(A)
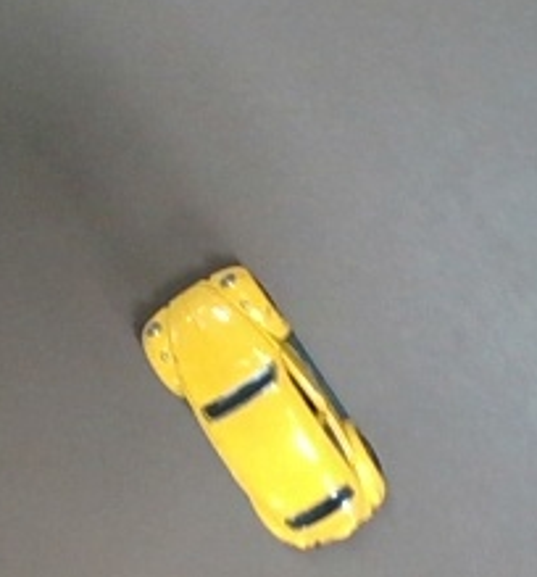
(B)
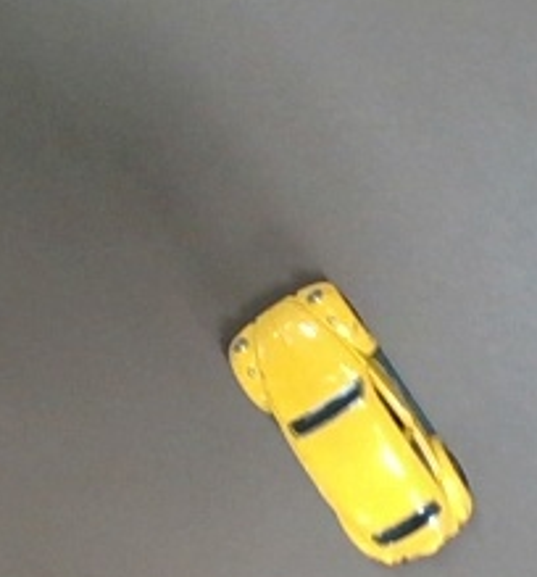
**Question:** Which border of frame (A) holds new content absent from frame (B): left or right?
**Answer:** right

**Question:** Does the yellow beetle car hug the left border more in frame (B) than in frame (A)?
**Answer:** no

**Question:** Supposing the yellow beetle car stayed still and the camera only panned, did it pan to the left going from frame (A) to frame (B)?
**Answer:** yes

